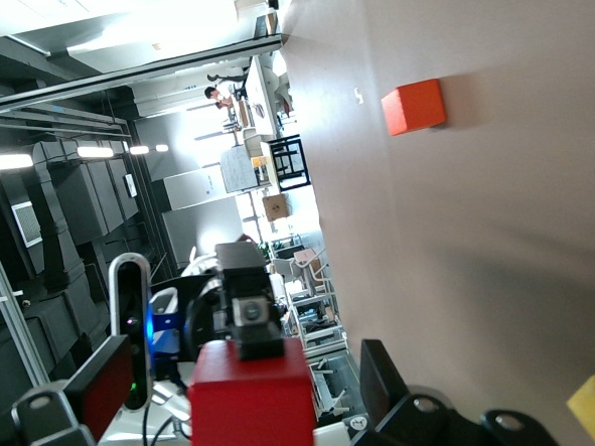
distance from fingertips to the block at column 250, row 401 (millimeters)? 21 mm
